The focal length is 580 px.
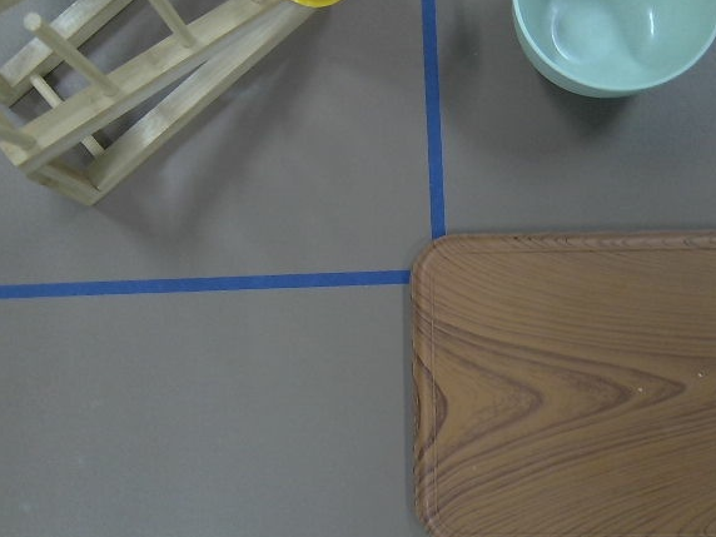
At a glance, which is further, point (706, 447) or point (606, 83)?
point (606, 83)

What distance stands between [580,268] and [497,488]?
0.531 ft

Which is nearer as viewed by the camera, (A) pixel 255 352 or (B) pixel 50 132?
(B) pixel 50 132

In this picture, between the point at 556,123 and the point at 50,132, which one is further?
the point at 556,123

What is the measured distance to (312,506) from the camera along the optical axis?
409 millimetres

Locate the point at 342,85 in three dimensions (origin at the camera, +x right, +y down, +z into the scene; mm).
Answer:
(-12, -137, 438)

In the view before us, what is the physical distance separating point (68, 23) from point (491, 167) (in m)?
0.33

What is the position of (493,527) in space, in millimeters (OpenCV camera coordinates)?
(92, 176, 391)

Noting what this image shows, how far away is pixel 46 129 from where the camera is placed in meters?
0.34

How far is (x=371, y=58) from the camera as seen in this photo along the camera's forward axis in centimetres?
43.9

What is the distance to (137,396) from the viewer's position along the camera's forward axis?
42.3 cm

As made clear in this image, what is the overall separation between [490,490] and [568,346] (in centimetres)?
11.2

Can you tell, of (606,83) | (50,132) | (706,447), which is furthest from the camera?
(606,83)

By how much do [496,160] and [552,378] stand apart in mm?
160

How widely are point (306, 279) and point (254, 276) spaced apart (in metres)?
0.04

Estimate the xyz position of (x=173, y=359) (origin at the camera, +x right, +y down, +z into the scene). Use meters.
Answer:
(-0.135, 0.067, 0.424)

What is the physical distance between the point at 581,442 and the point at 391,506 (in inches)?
5.44

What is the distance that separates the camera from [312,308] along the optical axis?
1.388ft

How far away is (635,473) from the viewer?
0.39m

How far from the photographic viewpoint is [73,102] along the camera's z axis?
1.152ft

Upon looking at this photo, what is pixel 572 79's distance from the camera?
1.219ft

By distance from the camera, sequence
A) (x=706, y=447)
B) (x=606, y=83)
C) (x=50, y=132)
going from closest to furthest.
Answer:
(x=50, y=132) < (x=706, y=447) < (x=606, y=83)

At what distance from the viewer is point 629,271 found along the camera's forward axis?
0.40 m
